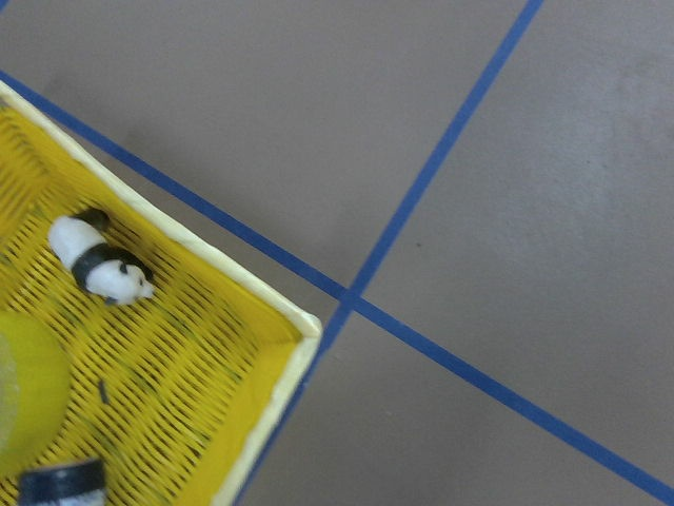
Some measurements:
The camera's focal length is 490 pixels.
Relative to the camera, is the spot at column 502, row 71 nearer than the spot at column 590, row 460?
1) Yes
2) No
2
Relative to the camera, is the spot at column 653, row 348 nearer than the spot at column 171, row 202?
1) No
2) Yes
2
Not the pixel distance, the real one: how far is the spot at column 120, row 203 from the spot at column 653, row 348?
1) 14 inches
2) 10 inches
1
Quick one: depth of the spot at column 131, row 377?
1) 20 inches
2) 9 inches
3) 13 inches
3
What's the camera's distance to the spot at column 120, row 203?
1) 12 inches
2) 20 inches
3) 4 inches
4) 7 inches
1
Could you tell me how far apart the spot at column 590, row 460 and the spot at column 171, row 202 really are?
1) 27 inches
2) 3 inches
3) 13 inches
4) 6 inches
3
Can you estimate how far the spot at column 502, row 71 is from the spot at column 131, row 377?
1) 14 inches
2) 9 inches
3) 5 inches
1
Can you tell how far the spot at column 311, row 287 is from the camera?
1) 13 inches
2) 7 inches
1
